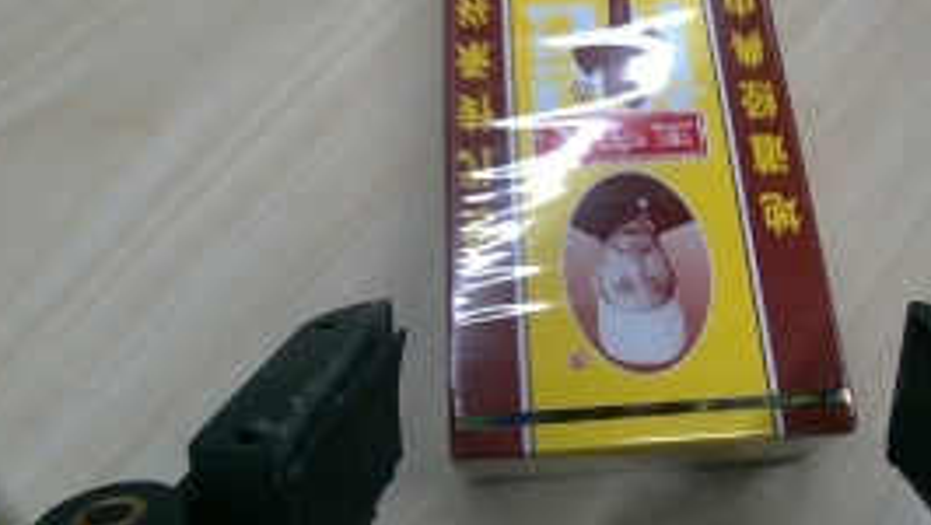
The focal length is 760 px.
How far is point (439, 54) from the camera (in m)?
0.160
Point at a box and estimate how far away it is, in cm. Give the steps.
Position in the image: (645, 327)
Endpoints: (450, 180), (804, 173)
Apparent size = sqrt((804 - 450)^2 + (180 - 173)^2) = 354 px
Actual size ≈ 5.8 cm
Distance = focal length * actual size / apparent size = 760 * 5.8 / 354 = 12.5 cm
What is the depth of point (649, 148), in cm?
12.6
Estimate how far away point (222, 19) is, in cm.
16.2
